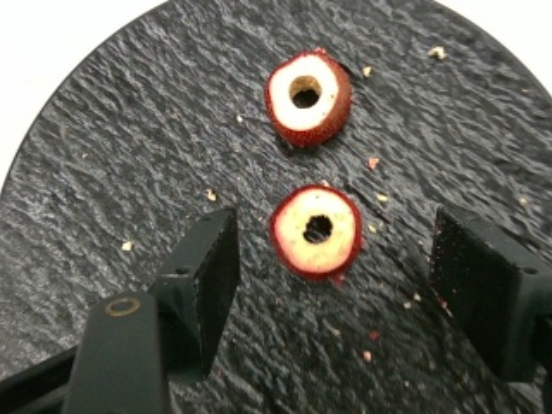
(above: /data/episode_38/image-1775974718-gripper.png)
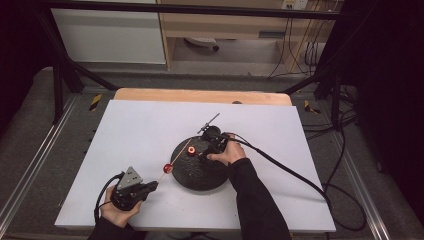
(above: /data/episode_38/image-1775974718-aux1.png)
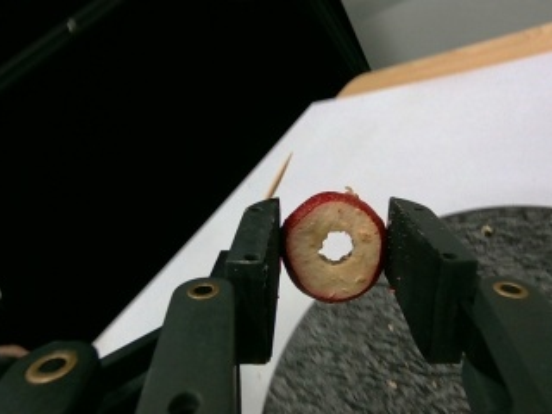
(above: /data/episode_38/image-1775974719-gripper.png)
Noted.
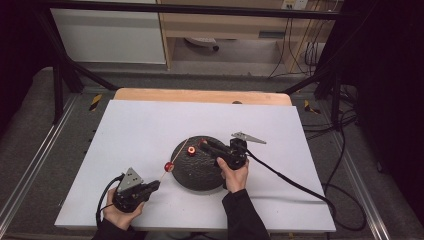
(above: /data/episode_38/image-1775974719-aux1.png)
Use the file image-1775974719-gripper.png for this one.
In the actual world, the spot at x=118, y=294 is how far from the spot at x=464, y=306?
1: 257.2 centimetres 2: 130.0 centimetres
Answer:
2
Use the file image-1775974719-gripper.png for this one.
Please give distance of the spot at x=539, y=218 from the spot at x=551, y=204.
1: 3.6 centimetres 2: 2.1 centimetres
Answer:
1
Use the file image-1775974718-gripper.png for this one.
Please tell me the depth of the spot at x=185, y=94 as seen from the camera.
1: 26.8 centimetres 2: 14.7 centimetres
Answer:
2
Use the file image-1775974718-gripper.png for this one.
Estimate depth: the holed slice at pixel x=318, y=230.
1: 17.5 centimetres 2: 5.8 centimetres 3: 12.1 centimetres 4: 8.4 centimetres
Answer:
3
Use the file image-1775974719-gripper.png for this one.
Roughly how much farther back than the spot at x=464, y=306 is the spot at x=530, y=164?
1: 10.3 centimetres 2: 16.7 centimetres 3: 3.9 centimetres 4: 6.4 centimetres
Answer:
2
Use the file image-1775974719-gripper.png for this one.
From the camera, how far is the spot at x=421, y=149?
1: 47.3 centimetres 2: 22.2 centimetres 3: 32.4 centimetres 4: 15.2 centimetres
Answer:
3
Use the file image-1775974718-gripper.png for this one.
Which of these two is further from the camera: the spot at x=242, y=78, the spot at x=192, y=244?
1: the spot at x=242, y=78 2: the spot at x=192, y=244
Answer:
1
